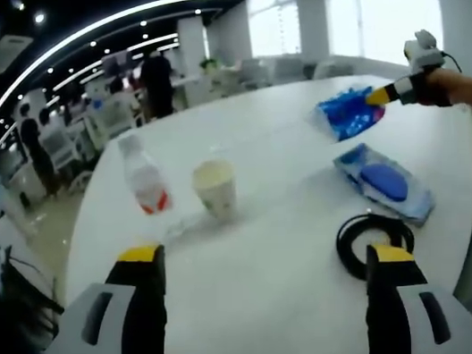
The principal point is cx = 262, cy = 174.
With axes x forward, y left, z up, give the vector in centimetres that goes from the camera to the paper cup.
(28.3, 7.7, -1.5)
position of the blue packet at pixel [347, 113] wrt camera, x forward, y left, z up, units centimetres?
(28.6, -13.8, 9.0)
